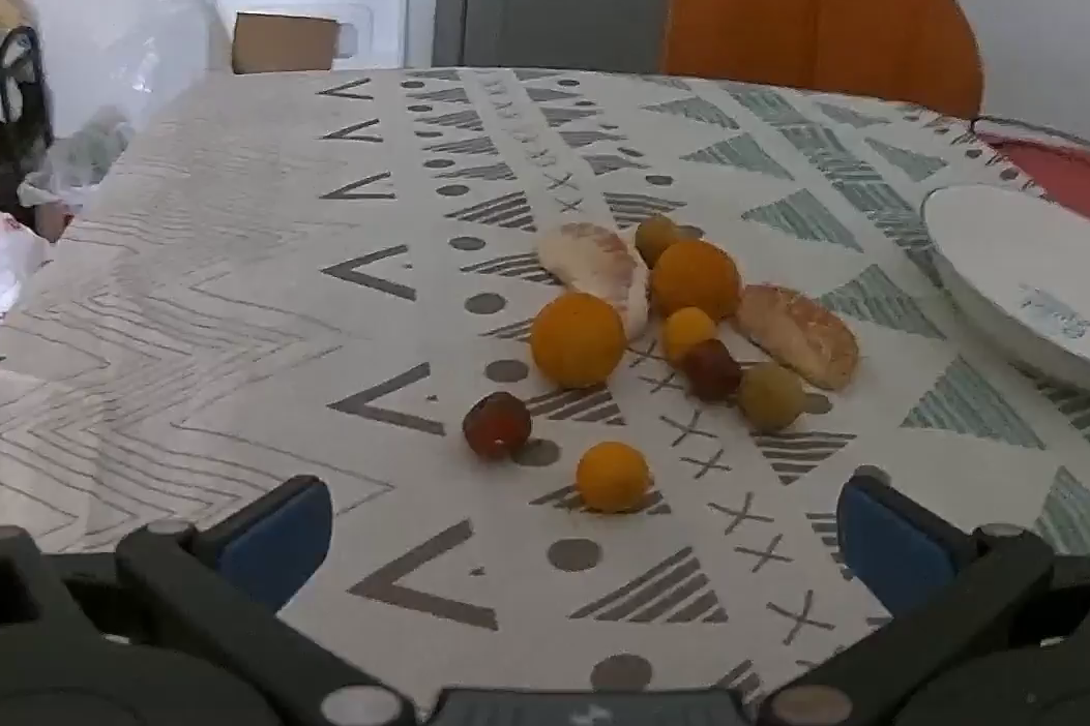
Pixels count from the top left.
Prompt: Before I pick it up, is the dark red fruit wider than 40 millimeters?
Response: Nope

Prompt: Checking: how far is the orange chair from my camera right now (millimetres)? Leave out the unit.
Response: 939

Prompt: How far apart are the white bowl located at (1062, 293) and the dark red fruit located at (498, 424) in real space, point to point (millimetres)? Leave out the unit.
Response: 381

